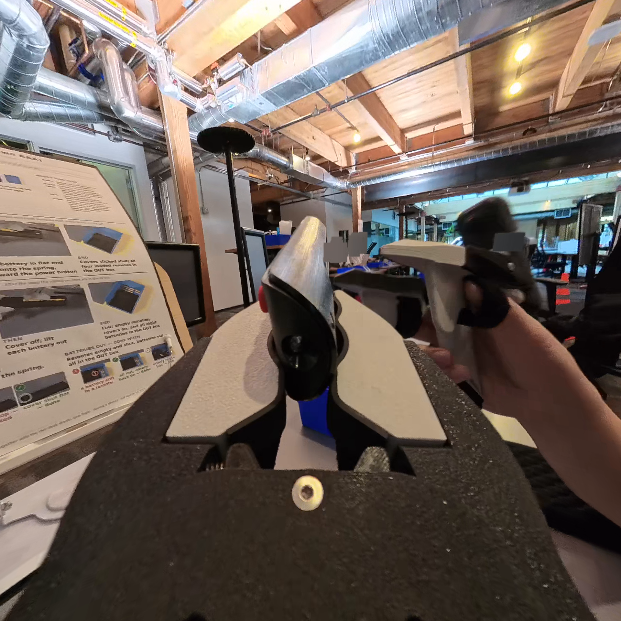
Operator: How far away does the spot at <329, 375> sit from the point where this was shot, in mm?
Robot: 79
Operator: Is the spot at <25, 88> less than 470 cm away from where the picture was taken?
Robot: Yes.
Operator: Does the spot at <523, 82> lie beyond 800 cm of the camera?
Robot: No.
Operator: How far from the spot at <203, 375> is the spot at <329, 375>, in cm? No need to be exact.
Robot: 4
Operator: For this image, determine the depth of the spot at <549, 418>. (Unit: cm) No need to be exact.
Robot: 21
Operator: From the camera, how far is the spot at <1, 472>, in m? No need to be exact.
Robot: 0.25
